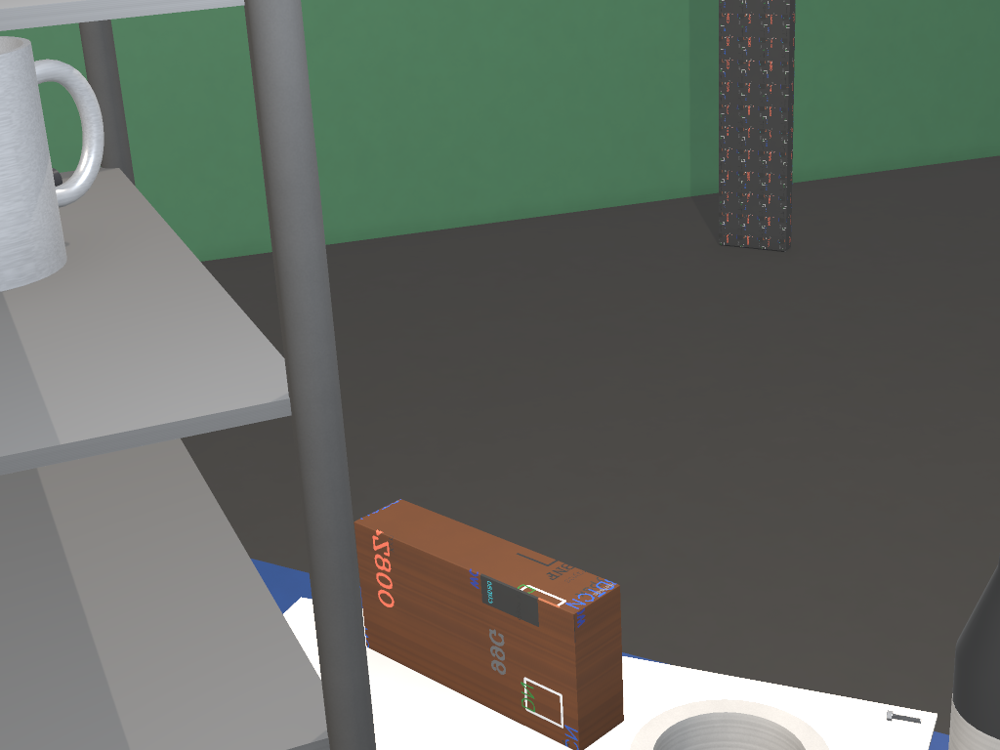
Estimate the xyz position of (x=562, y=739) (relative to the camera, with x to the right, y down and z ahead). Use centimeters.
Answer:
(3.3, 19.3, 78.8)

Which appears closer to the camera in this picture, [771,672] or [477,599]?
[477,599]

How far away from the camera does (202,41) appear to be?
3.77 m

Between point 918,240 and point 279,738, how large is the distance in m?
3.45

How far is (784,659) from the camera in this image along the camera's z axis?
2.03 m

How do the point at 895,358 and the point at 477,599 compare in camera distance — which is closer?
the point at 477,599

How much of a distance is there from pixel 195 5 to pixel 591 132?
12.298 ft

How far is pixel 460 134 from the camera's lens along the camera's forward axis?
404.0 centimetres

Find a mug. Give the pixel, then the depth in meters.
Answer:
[30,165], 0.644 meters

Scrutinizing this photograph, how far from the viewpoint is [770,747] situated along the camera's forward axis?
76.6 cm

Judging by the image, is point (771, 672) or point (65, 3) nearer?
point (65, 3)

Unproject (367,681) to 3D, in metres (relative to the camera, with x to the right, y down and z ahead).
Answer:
(-0.049, 0.114, 0.553)

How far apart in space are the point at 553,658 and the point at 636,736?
2.29 inches

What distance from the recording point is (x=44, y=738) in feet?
1.87

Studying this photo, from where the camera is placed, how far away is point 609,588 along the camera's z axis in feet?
2.53

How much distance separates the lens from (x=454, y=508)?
251.1 cm

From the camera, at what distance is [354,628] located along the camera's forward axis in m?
0.54

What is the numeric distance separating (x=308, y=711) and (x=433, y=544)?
0.837 ft
